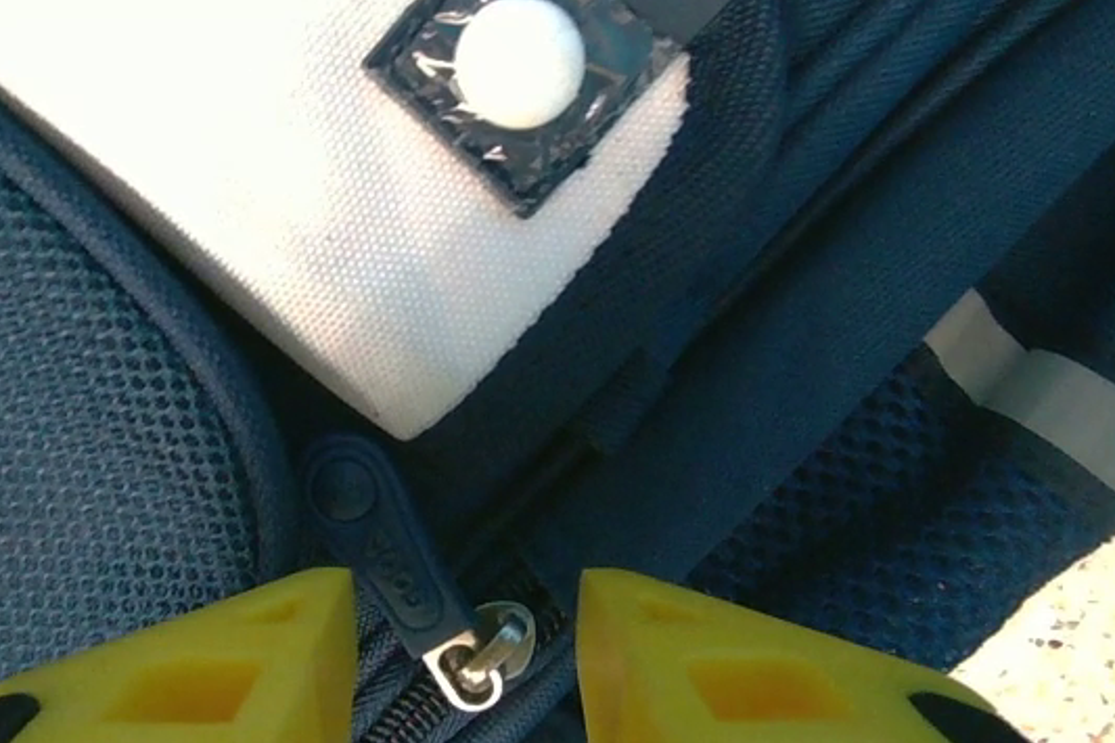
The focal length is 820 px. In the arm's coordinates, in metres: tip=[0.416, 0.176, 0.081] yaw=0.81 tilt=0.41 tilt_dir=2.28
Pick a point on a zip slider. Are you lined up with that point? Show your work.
Zip slider: pixel (473, 649)
Going straight down, the gripper lands at: (463, 577)
Gap right in the picture ~ 0.001 m
Gap up in the picture ~ -0.010 m
Picture right, in the arm's axes = (cos(yaw), sin(yaw)) = (cos(0.81), sin(0.81)) = (0.689, 0.724)
Picture up, in the arm's axes = (-sin(yaw), cos(yaw)) = (-0.724, 0.689)
Move = gap right * picture right + gap up * picture up = 0.001 * (0.689, 0.724) + (-0.010) * (-0.724, 0.689) = (0.008, -0.006) m
Target = tip + move = (0.416, 0.176) + (0.008, -0.006) = (0.424, 0.170) m
Distance to move = sqrt(0.008**2 + (-0.006)**2) = 0.010 m
Lined up (within 0.02 m)? 0.010 < 0.02, so yes
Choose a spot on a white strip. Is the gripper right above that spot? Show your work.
White strip: pixel (1044, 390)
Going straight down, the gripper lands at: (463, 577)
Gap right in the picture ~ 0.076 m
Gap up in the picture ~ 0.021 m
Picture right, in the arm's axes = (cos(yaw), sin(yaw)) = (cos(0.81), sin(0.81)) = (0.689, 0.724)
Picture up, in the arm's axes = (-sin(yaw), cos(yaw)) = (-0.724, 0.689)
Move = gap right * picture right + gap up * picture up = 0.076 * (0.689, 0.724) + 0.021 * (-0.724, 0.689) = (0.037, 0.069) m
Target = tip + move = (0.416, 0.176) + (0.037, 0.069) = (0.453, 0.245) m
Distance to move = sqrt(0.037**2 + 0.069**2) = 0.078 m
Lined up (within 0.02 m)? 0.078 >= 0.02, so no
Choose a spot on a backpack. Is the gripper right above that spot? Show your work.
Backpack: pixel (166, 248)
Going straight down, the gripper lands at: (463, 577)
Gap right in the picture ~ -0.034 m
Gap up in the picture ~ 0.041 m
Picture right, in the arm's axes = (cos(yaw), sin(yaw)) = (cos(0.81), sin(0.81)) = (0.689, 0.724)
Picture up, in the arm's axes = (-sin(yaw), cos(yaw)) = (-0.724, 0.689)
Move = gap right * picture right + gap up * picture up = -0.034 * (0.689, 0.724) + 0.041 * (-0.724, 0.689) = (-0.053, 0.004) m
Target = tip + move = (0.416, 0.176) + (-0.053, 0.004) = (0.363, 0.180) m
Distance to move = sqrt((-0.053)**2 + 0.004**2) = 0.053 m
Lined up (within 0.02 m)? 0.053 >= 0.02, so no
